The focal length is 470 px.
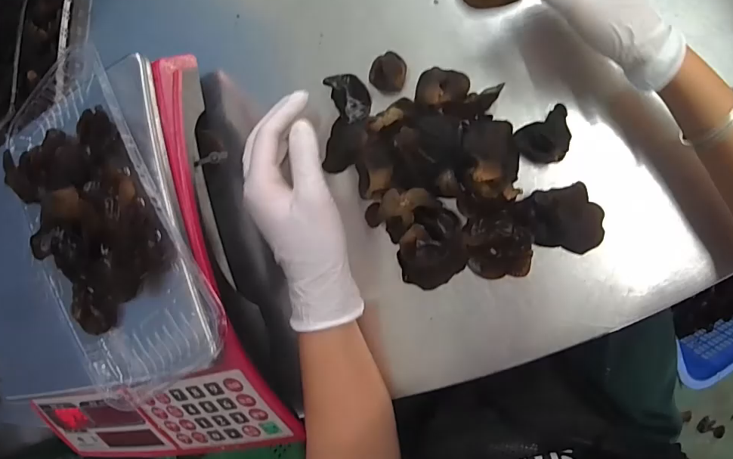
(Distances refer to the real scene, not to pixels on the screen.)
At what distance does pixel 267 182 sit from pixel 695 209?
32.0 cm

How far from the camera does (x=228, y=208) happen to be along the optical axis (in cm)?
39.2

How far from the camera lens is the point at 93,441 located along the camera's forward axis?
388 mm

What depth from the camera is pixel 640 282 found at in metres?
0.306

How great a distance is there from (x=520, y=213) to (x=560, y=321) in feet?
0.299

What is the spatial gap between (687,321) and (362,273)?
986mm

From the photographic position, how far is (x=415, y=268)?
32.3 centimetres

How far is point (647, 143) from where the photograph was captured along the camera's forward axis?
0.300m

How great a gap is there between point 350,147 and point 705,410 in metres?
1.344

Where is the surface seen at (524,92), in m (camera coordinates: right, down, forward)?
(0.119, -0.102, 0.325)

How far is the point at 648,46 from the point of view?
22.3 centimetres

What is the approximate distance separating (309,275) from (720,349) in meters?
0.987

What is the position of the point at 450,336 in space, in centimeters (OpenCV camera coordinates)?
(6.2, 8.3, 34.8)

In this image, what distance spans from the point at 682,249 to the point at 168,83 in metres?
0.419

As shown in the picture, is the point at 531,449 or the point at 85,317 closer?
the point at 85,317

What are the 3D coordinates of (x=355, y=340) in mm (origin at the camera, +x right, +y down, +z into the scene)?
(-9, 79, 324)

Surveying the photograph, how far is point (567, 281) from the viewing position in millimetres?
321

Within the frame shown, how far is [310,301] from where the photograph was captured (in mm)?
310

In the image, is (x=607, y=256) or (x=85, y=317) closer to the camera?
(x=85, y=317)

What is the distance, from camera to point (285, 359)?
1.249 ft
